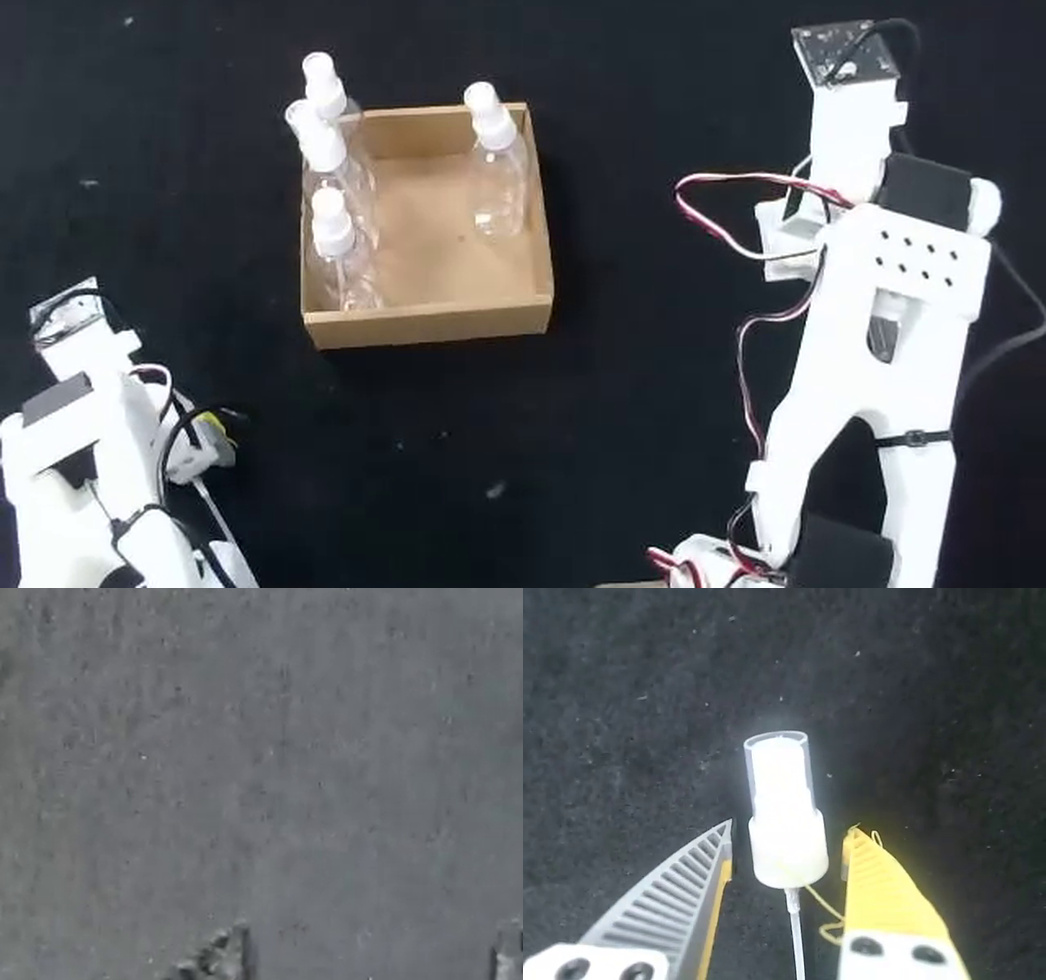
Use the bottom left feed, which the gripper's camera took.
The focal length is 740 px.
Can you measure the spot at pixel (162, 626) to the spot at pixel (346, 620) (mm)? 54 millimeters
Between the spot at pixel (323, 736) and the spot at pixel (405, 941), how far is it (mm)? 71 millimeters
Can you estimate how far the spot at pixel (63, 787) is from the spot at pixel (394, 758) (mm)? 100 millimeters
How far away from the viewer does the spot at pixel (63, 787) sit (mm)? 228 millimeters
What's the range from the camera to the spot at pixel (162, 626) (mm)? 223 millimeters
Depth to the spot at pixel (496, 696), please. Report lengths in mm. 225 millimeters
